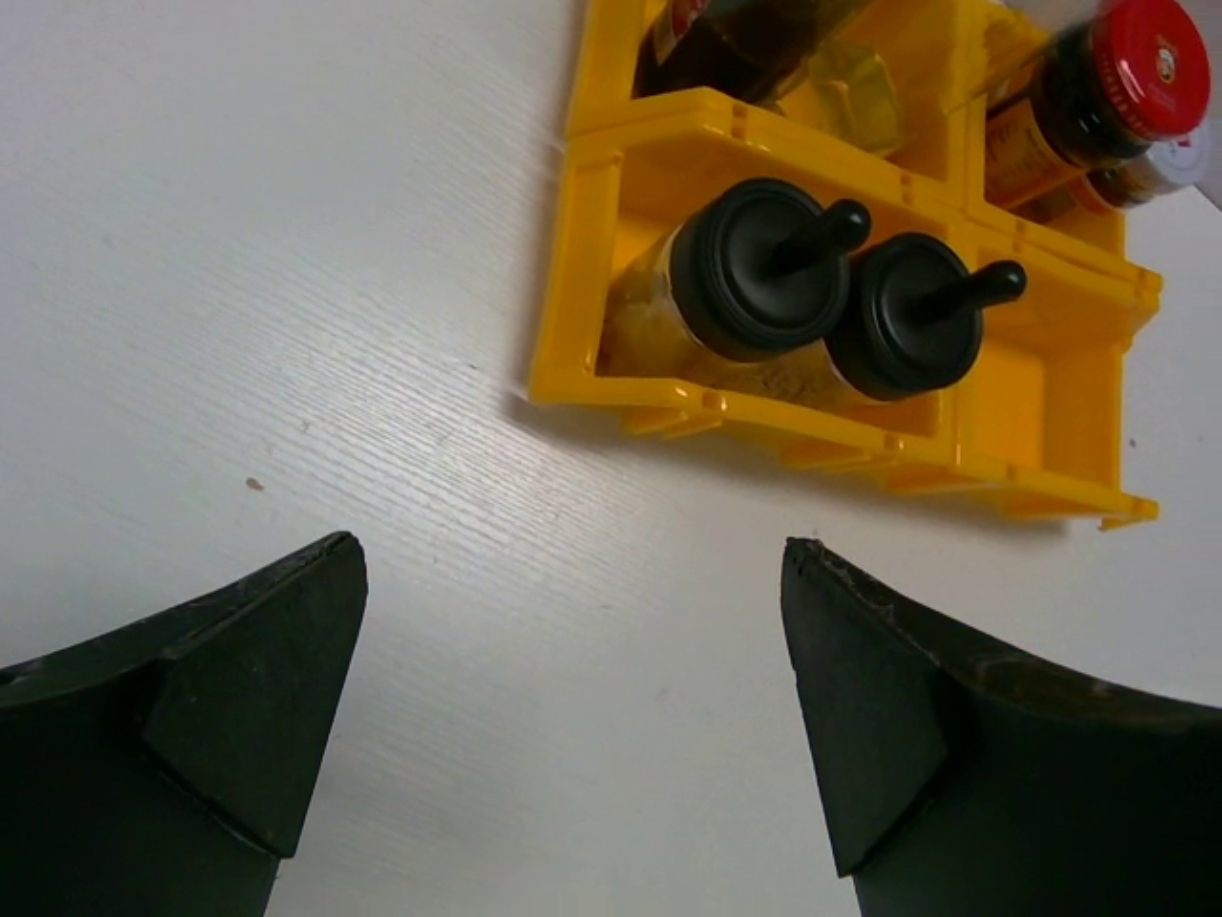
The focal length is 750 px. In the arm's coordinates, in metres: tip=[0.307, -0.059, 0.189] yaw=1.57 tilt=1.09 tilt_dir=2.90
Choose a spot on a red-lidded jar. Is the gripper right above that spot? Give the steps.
Red-lidded jar: pixel (1117, 85)
Going straight down, the gripper lands at: (406, 566)
Gap right in the image ~ 0.253 m
Gap up in the image ~ 0.196 m
Image right, in the arm's axes = (cos(yaw), sin(yaw)) = (cos(1.57), sin(1.57)) = (0.001, 1.000)
Image up, in the arm's axes = (-sin(yaw), cos(yaw)) = (-1.000, 0.001)
Move = gap right * image right + gap up * image up = 0.253 * (0.001, 1.000) + 0.196 * (-1.000, 0.001) = (-0.196, 0.253) m
Target = tip + move = (0.307, -0.059) + (-0.196, 0.253) = (0.111, 0.194) m
Distance to move = sqrt((-0.196)**2 + 0.253**2) = 0.320 m
Lined up (within 0.02 m)? 0.320 >= 0.02, so no
